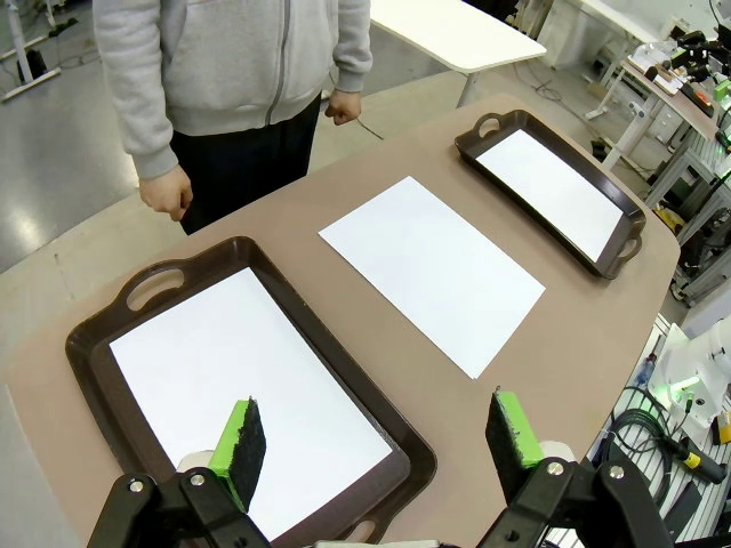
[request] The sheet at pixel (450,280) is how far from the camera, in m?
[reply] 0.589
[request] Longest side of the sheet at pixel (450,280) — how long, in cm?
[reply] 29.5
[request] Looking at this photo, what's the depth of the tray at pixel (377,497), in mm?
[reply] 410
